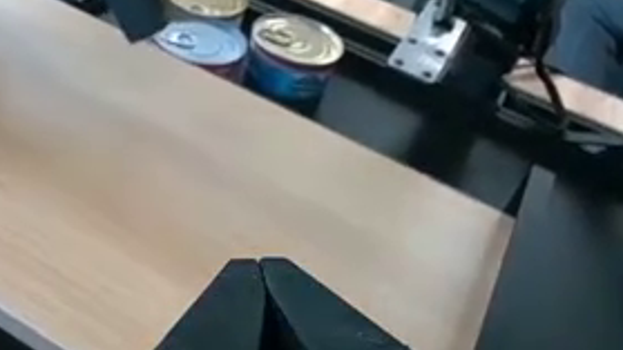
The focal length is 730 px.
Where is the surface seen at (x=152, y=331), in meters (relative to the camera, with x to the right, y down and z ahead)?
(-0.060, 0.059, 0.267)

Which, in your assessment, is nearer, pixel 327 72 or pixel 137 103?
pixel 137 103

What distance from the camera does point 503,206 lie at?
65.1 cm

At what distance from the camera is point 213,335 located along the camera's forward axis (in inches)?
3.03

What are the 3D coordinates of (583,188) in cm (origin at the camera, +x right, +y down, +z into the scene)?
(24.5, 1.2, 70.5)

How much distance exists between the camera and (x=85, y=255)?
0.284 meters

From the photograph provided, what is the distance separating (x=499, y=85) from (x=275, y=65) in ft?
0.719

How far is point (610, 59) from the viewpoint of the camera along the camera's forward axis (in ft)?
7.063

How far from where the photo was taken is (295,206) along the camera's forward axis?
0.343 m

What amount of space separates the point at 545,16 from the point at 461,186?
0.170 metres

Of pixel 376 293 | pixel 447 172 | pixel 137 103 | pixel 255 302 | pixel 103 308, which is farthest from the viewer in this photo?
pixel 447 172

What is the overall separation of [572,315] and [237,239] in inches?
13.65

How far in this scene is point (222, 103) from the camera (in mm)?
391

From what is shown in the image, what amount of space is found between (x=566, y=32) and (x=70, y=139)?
6.626 ft

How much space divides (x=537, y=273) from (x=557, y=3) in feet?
0.795

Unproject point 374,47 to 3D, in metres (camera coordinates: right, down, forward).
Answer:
(0.063, -0.135, 0.785)

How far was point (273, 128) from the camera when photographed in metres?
0.385

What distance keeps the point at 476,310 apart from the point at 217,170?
132 millimetres

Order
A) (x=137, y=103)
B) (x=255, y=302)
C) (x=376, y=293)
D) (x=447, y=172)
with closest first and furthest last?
(x=255, y=302)
(x=376, y=293)
(x=137, y=103)
(x=447, y=172)

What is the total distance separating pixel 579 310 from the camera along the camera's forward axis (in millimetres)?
575

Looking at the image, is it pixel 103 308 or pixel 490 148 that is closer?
pixel 103 308

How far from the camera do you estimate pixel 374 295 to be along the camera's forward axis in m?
0.314

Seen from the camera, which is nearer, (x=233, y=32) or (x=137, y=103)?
(x=137, y=103)
